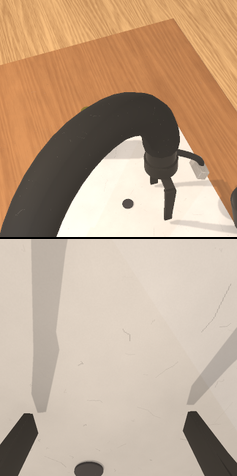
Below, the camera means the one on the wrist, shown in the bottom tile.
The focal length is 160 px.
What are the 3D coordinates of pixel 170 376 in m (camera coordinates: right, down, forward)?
(0.032, 0.012, 0.099)

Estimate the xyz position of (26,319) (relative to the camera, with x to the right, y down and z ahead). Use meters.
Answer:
(-0.046, -0.019, 0.076)

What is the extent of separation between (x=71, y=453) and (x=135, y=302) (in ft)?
0.417

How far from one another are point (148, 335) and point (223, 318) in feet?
0.130

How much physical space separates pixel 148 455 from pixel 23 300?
0.482 ft

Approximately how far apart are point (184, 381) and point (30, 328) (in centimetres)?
9.4

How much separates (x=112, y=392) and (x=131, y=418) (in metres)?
0.028

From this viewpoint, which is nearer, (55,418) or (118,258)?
(118,258)

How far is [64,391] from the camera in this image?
99 millimetres

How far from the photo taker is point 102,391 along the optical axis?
0.100 m

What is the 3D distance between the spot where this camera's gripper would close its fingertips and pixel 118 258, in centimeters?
9.1

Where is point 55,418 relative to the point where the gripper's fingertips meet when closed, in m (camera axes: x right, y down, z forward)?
(-0.039, 0.002, 0.009)

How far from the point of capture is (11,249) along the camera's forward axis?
6.3 centimetres

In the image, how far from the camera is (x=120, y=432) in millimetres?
120

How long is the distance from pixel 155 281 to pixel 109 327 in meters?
0.030

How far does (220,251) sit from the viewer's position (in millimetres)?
69

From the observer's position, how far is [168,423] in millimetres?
119

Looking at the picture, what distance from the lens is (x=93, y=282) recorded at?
0.071 metres

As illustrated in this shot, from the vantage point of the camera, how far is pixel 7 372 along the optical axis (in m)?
0.089

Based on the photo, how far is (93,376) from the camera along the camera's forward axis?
0.095 m

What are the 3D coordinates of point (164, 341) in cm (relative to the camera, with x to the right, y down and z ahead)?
(2.5, -0.9, 8.7)
